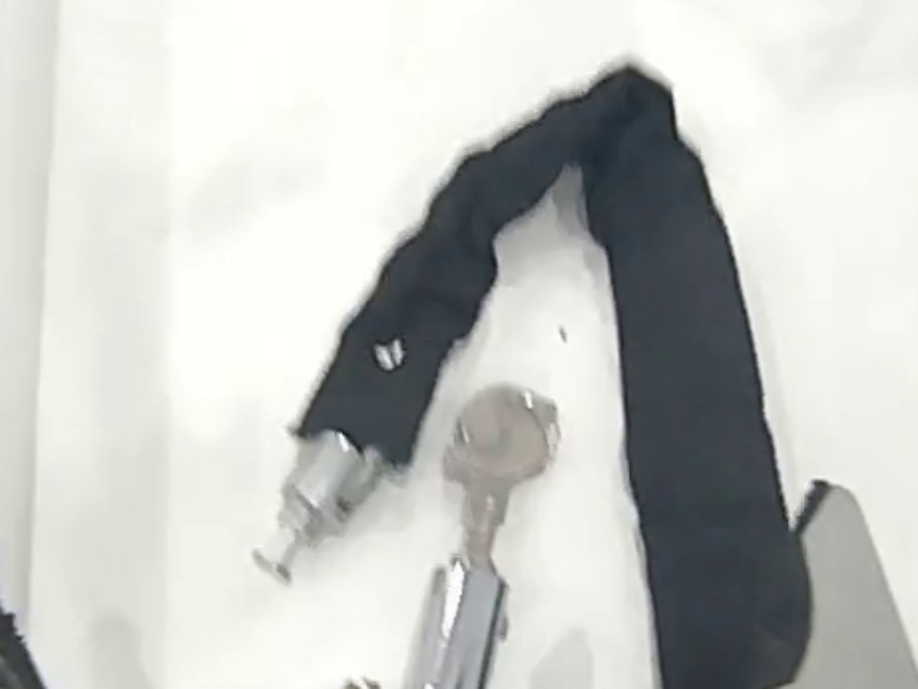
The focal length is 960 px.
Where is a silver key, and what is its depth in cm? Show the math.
Pixel: (502, 435)
Edge pixels: (462, 523), (528, 391)
Size in the image = sqrt((528 - 462)^2 + (523 - 391)^2) = 148 px
Actual size: about 3.7 cm
Distance = focal length * actual size / size in the image = 960 * 3.7 / 148 = 24.0 cm
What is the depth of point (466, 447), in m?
0.232
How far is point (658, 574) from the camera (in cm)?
22.1
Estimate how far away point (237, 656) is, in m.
0.217
